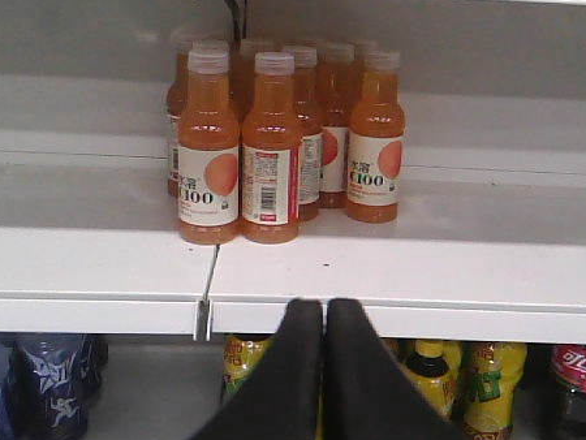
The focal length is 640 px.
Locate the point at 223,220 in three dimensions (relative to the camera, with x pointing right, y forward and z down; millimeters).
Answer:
(-73, 676, 1)

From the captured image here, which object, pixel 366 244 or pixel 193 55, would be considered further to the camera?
pixel 366 244

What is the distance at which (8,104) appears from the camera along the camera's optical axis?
0.858 m

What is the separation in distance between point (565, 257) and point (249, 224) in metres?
0.345

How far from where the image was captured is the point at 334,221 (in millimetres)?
750

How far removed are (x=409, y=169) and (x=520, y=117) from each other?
16.7cm

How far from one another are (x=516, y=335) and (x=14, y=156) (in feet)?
2.192

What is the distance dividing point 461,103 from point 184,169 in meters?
0.411

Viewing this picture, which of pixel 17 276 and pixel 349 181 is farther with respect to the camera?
pixel 349 181

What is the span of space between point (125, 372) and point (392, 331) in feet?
1.672

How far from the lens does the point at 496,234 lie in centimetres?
73.6

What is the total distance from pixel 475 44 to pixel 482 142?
136 millimetres

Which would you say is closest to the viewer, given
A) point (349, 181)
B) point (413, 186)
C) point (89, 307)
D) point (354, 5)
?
point (89, 307)

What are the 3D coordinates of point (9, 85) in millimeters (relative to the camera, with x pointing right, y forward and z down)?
(-365, 849, -175)

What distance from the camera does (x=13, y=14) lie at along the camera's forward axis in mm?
816

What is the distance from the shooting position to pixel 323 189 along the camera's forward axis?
2.562 ft

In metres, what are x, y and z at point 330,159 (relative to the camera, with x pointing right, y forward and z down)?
(0.044, 0.763, -0.072)

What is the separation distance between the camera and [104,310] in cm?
58.2

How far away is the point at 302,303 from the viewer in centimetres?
11.4

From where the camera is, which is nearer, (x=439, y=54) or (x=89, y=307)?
(x=89, y=307)

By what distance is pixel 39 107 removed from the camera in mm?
860

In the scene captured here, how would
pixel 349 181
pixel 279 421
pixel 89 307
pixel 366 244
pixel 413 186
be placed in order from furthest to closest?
pixel 413 186 → pixel 349 181 → pixel 366 244 → pixel 89 307 → pixel 279 421

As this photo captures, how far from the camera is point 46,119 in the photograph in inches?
34.07
